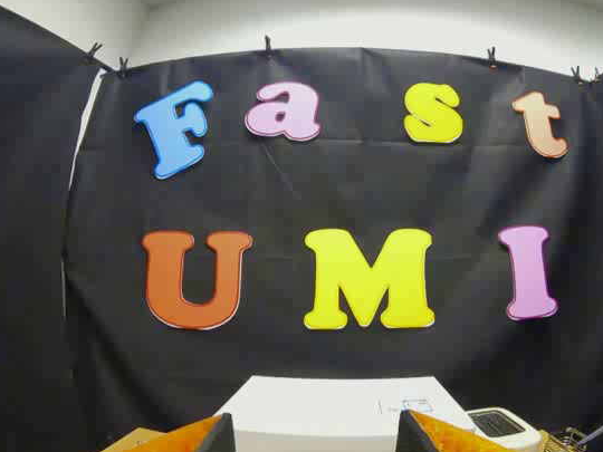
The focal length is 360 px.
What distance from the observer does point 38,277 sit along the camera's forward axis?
75.6cm

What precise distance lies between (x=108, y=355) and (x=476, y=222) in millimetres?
1093

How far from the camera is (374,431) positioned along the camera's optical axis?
399 mm

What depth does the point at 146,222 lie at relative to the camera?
92.8 centimetres

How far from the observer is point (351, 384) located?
0.641 meters

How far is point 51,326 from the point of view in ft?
2.505

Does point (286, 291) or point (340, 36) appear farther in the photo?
point (340, 36)

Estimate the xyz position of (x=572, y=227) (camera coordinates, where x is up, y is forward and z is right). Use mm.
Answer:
(17, 831, 790)

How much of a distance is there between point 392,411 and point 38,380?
0.879 meters

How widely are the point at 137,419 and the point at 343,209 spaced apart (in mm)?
880

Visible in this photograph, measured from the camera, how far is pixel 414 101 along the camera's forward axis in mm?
1008

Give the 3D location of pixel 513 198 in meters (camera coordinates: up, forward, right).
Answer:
(0.104, 0.889, 0.598)

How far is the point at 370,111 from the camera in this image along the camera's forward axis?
1.009m

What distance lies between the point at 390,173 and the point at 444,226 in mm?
221

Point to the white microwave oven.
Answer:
(328,449)

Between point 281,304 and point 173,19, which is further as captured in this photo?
point 173,19

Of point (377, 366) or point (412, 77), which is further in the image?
point (412, 77)

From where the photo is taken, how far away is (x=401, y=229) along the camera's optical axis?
917 millimetres
